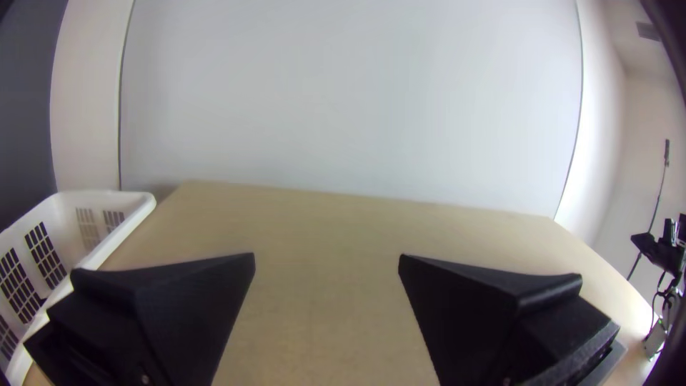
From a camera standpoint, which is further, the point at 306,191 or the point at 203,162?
the point at 203,162

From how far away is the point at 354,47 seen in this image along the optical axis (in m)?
0.55

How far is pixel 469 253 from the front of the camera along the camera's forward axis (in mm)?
357

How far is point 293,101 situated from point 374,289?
0.50 meters

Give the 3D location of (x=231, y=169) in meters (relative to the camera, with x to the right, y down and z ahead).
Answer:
(-0.264, -0.080, 0.652)

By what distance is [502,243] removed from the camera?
1.317 feet

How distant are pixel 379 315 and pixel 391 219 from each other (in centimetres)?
23.9

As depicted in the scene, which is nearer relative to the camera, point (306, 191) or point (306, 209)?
point (306, 209)

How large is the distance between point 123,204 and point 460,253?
2.059 ft

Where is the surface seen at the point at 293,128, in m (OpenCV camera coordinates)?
(-0.084, -0.181, 0.623)

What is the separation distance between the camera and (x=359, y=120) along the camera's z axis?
0.63 metres

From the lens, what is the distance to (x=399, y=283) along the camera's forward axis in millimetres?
276

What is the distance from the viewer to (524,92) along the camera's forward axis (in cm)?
60.8

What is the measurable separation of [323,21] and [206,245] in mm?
578

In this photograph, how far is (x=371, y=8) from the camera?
503 mm

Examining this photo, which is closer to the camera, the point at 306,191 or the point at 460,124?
the point at 306,191

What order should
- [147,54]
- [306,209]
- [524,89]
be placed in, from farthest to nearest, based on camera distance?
[524,89] > [147,54] > [306,209]

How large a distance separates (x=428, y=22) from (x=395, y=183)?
0.49 meters

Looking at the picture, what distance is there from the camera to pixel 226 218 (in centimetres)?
35.7

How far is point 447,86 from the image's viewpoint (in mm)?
599

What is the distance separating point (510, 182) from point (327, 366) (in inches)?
36.51

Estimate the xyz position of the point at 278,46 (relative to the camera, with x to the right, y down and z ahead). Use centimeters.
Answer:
(-12.0, -38.5, 53.4)

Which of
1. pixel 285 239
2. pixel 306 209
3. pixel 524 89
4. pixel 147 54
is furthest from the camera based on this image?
pixel 524 89
